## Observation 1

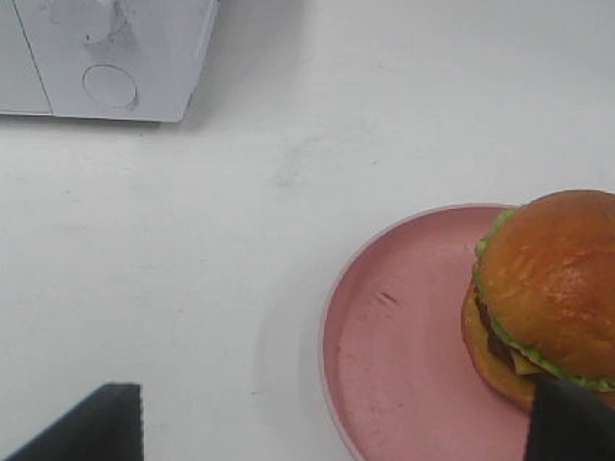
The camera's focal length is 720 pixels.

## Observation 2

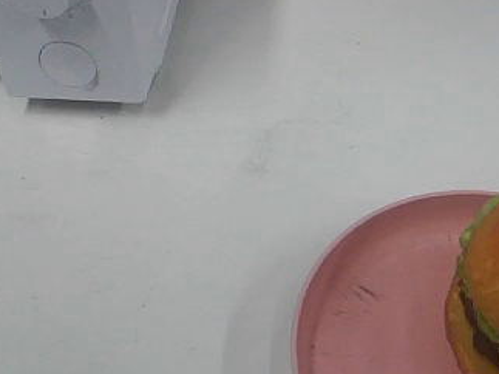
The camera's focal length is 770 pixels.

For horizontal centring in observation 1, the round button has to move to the right.
